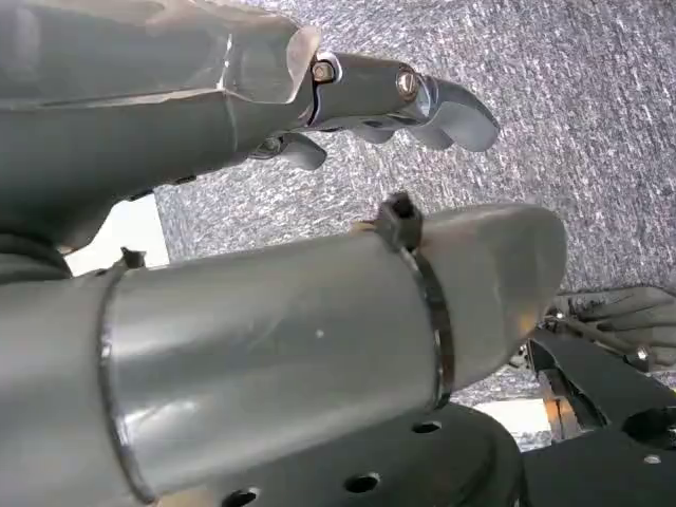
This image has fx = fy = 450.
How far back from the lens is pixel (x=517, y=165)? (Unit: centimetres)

From the viewpoint of this photo, pixel (x=517, y=165) is 57.1 cm away.

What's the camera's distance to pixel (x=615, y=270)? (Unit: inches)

The camera is separated from pixel (x=615, y=270) by 20.0 in.

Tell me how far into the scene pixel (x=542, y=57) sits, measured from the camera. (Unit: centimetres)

Pixel (x=542, y=57) has a depth from the camera of 53.5 cm.

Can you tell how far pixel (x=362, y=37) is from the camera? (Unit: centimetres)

Looking through the camera, pixel (x=362, y=37) is about 69.8 cm away.

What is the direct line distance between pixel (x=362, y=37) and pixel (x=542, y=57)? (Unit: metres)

In the real scene, pixel (x=362, y=37) and pixel (x=542, y=57) are separated by 0.284 m, point to point.

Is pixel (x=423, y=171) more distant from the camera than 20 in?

yes

